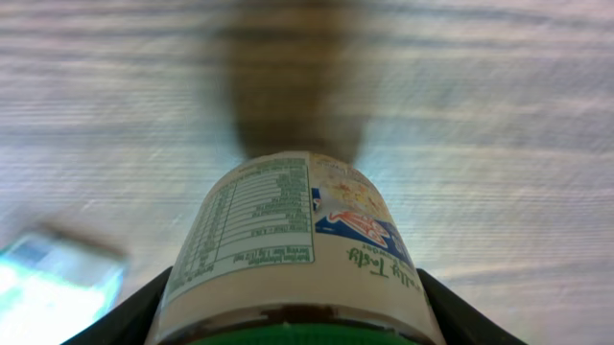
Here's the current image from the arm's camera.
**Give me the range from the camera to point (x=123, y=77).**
11.3 cm

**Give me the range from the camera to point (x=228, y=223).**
7.1 cm

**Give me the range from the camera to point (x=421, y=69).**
11.0 cm

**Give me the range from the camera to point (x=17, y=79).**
11.5 cm

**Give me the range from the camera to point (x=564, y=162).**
13.1 cm

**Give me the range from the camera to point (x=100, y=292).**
15.3 cm

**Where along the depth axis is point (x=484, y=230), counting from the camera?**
15.5 cm

